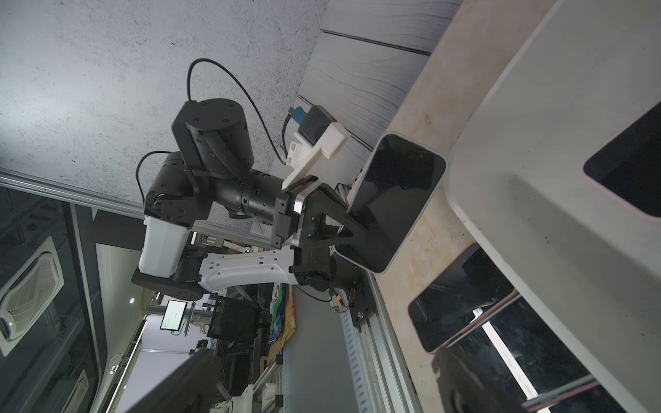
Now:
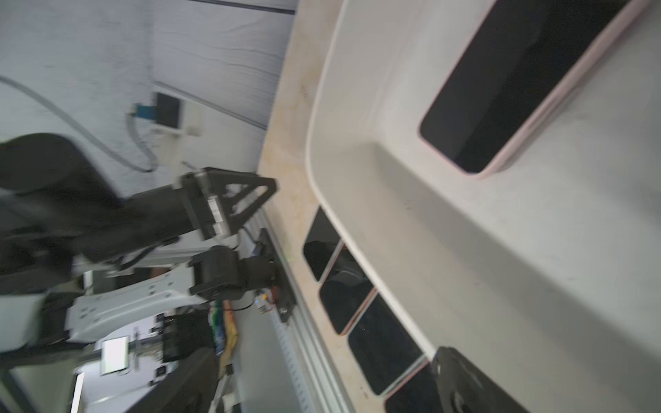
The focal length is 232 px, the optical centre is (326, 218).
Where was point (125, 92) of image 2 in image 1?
[276, 99]
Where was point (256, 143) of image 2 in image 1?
[360, 161]
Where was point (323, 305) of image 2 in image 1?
[412, 320]
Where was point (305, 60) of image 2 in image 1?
[433, 94]
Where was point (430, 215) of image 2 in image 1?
[581, 254]
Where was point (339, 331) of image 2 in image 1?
[429, 349]
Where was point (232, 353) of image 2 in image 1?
[285, 345]
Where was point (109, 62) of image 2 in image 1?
[274, 76]
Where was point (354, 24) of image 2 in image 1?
[530, 66]
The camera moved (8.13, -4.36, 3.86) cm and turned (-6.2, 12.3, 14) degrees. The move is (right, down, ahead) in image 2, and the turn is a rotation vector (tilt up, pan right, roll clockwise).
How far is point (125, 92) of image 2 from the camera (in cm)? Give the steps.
In image 1: (276, 99)
Lens distortion: small, but non-square pixels can throw off triangulation
Depth by eye ≈ 43.2 cm
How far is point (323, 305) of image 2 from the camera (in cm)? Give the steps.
In image 1: (412, 320)
Lens distortion: small, but non-square pixels can throw off triangulation
Depth by eye ≈ 35.2 cm
